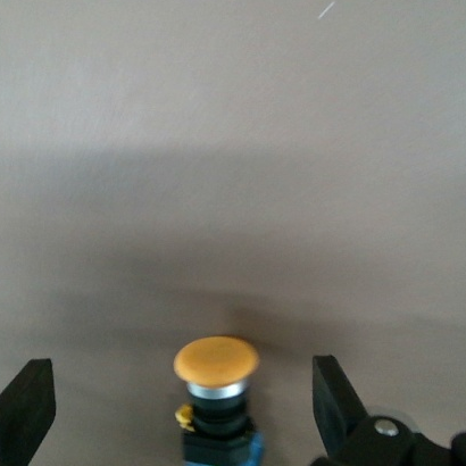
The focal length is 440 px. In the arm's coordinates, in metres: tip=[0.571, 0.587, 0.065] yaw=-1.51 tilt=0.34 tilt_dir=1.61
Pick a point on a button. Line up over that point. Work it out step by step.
Button: pixel (217, 397)
Spot straight below the gripper: (232, 308)
Offset right in the picture ≈ 0.003 m
Offset up in the picture ≈ -0.028 m
Picture right, in the arm's axes = (cos(yaw), sin(yaw)) = (cos(-1.51), sin(-1.51)) = (0.061, -0.998)
Picture up, in the arm's axes = (-sin(yaw), cos(yaw)) = (0.998, 0.061)
Move = offset right · picture right + offset up · picture up = 0.003 · (0.061, -0.998) + (-0.028) · (0.998, 0.061) = (-0.028, -0.005) m
Goal = tip + move = (0.571, 0.587) + (-0.028, -0.005) = (0.543, 0.582) m
Length of the move = √((-0.028)² + (-0.005)²) = 0.028 m
Lined up before moving (within 0.02 m)? 0.028 ≥ 0.02, so no
